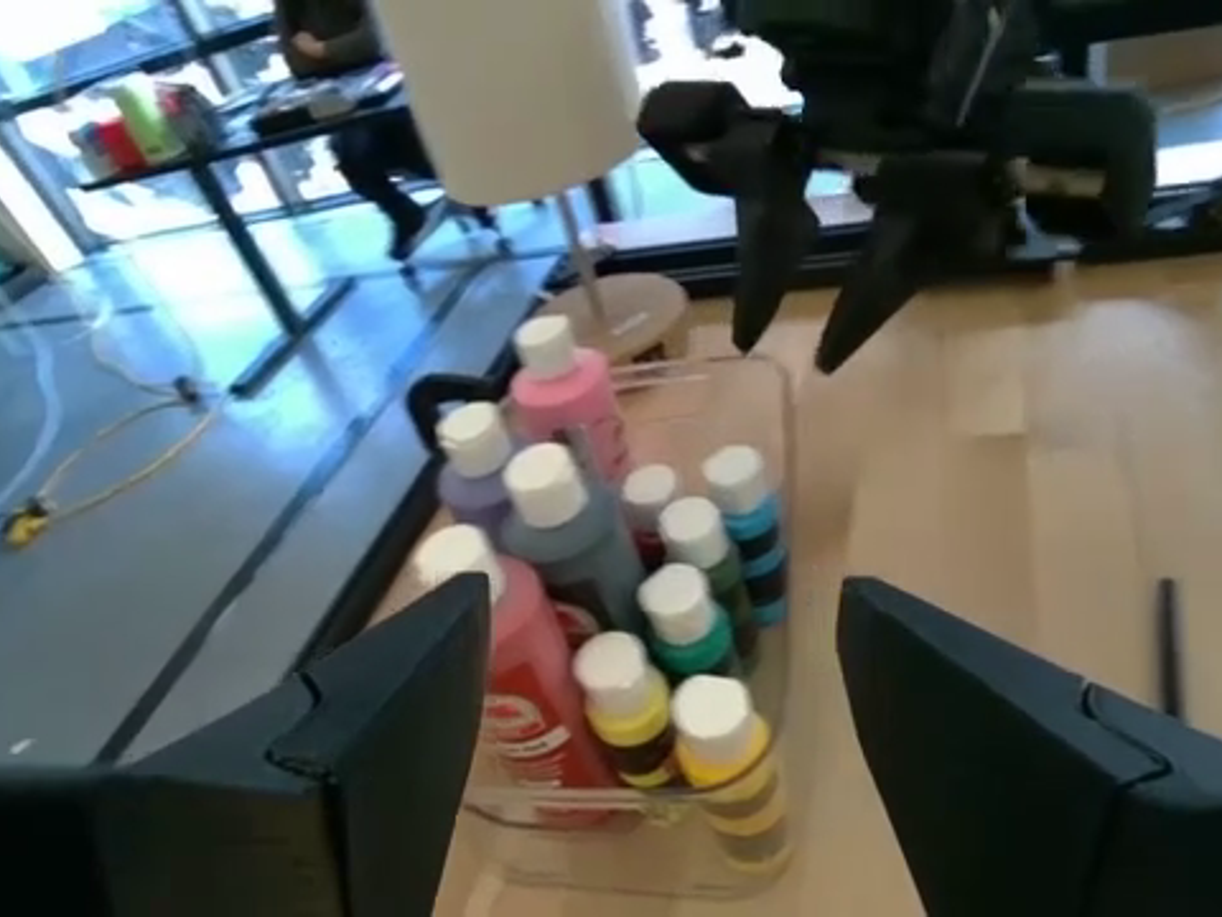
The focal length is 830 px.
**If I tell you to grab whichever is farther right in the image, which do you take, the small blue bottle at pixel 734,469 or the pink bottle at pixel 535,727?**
the small blue bottle

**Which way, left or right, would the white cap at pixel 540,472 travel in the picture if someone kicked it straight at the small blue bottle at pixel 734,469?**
right

